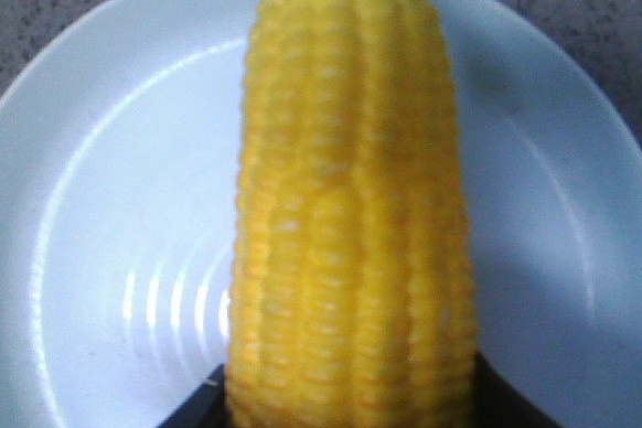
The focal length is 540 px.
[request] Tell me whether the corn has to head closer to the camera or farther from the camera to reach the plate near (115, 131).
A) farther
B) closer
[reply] A)
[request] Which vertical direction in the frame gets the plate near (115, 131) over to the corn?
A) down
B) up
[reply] A)
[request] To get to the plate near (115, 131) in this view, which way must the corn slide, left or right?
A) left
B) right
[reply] A)
